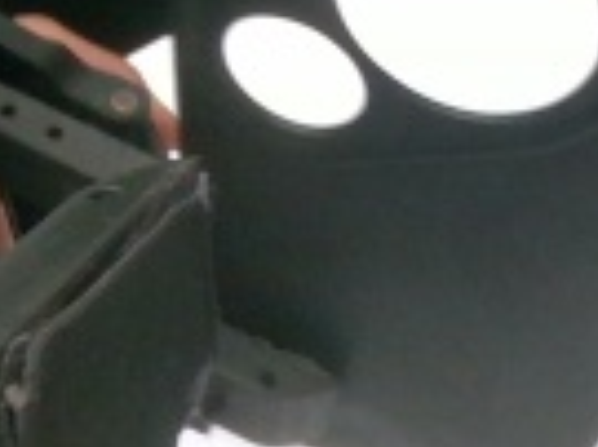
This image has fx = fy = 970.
Determine whether pixel x=325, y=289 or pixel x=139, y=134 is closer to the camera. Answer: pixel x=325, y=289
Camera distance of pixel x=37, y=112 (cm)? Round it. Leave out the unit. Answer: 21
Kindly provide the distance between pixel x=325, y=289 and pixel x=37, y=112. In cm, please. Round it. Leave out the unit. Answer: 7
Taking 40 cm as the threshold, is pixel x=15, y=77 beyond it from the camera? (yes/no) Answer: No
How far into the scene is pixel x=321, y=400, counting from the camera (cm)? Round it. Leave out the unit. Answer: 18
Depth of pixel x=352, y=378 from the viewer (cm)? Round it. Leave out the unit. Answer: 19
